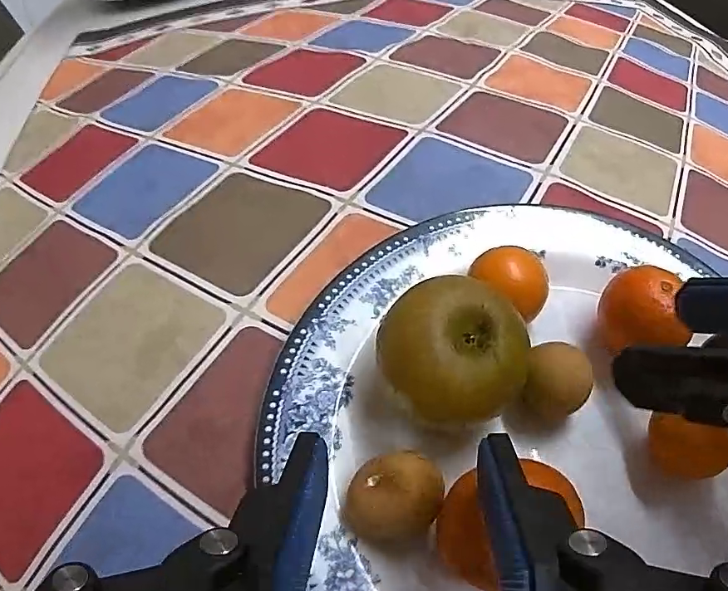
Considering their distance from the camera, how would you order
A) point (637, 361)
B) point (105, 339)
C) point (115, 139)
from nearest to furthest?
1. point (637, 361)
2. point (105, 339)
3. point (115, 139)

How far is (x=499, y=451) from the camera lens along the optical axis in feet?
0.350

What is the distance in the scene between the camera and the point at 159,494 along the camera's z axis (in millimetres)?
156

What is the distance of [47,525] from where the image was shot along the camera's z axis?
5.75 inches

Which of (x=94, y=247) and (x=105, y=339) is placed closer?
(x=105, y=339)

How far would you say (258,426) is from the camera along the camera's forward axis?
15.8 centimetres

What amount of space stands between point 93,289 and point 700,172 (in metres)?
0.350

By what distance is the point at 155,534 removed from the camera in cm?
14.7

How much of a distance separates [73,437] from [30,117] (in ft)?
1.005

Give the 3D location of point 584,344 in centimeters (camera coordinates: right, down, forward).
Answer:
(8.5, 1.9, 18.5)

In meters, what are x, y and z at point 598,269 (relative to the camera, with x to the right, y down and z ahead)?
(0.101, -0.012, 0.204)

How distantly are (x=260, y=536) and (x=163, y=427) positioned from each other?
10.5cm

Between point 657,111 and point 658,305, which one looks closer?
point 658,305

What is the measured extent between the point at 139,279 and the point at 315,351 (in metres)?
0.099

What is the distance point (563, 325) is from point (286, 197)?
0.472 ft

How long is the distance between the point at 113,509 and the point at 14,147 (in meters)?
0.300

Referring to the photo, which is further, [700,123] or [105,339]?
[700,123]

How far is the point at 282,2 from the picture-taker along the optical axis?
0.450 meters

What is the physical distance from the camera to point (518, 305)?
0.175 m

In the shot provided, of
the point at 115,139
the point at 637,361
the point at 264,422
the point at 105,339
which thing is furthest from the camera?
the point at 115,139

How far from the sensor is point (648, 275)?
0.167m

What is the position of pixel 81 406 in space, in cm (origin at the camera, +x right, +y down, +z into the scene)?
(-11.3, 4.2, 17.7)

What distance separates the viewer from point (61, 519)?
148 millimetres
